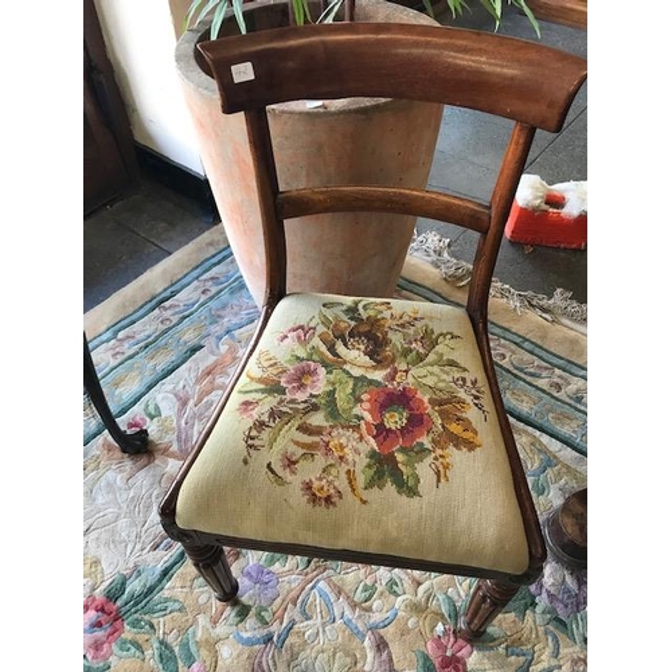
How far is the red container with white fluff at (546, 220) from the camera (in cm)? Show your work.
Edges: (506, 221), (587, 221)
Physical span ≈ 20.8 cm
Span in pixels = 587 - 506 = 81 px
Focal length ≈ 620 px
Distance from the camera = focal length * physical span / span in pixels = 620 * 20.8 / 81 = 159.2 cm
